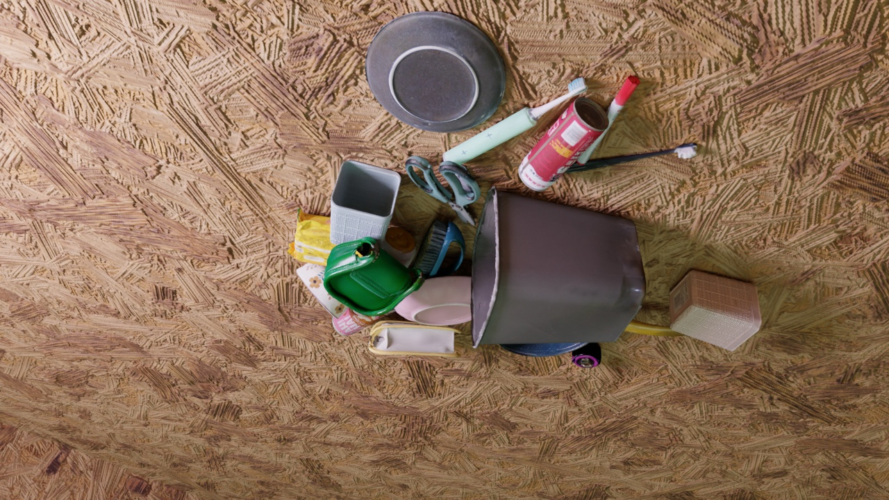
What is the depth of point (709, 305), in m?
0.99
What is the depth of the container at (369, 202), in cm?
95.9
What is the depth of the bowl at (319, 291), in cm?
113.0
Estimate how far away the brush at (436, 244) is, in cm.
104.0
